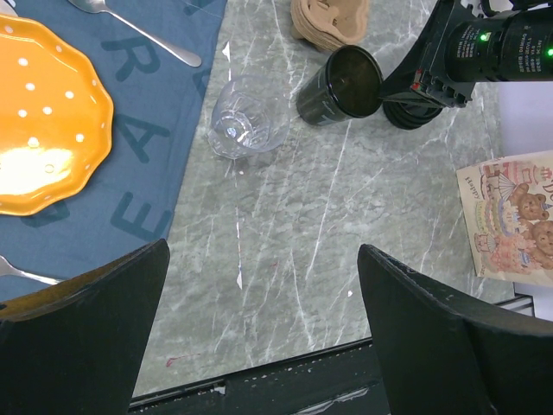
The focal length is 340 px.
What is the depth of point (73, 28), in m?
0.363
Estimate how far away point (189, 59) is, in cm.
42.2
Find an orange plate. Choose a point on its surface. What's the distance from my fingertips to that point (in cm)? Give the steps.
Where the fingertips would meet: pixel (261, 250), depth ≈ 14.9 cm
Orange plate: pixel (56, 107), depth ≈ 34.9 cm
Ahead = object depth − fingertip depth = 34.9 − 14.9 = 20.0 cm
Right of the fingertips ≈ -22.2 cm
Down from the fingertips ≈ -12.4 cm
Straight-line distance = √(ahead² + right² + down²) = √(20.0² + (-22.2)² + (-12.4)²) = 32.4 cm
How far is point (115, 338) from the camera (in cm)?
10.2
